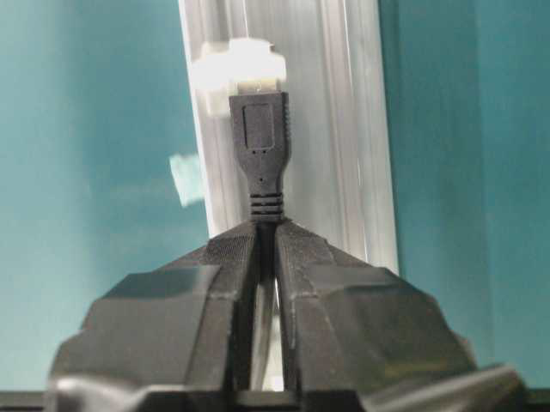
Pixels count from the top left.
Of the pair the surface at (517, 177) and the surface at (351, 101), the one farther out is the surface at (517, 177).
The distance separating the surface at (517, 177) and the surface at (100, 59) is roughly 16 cm.
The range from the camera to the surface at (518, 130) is 21 cm.
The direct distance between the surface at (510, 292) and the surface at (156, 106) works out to 15 cm.
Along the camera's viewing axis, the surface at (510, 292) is 22 cm out.
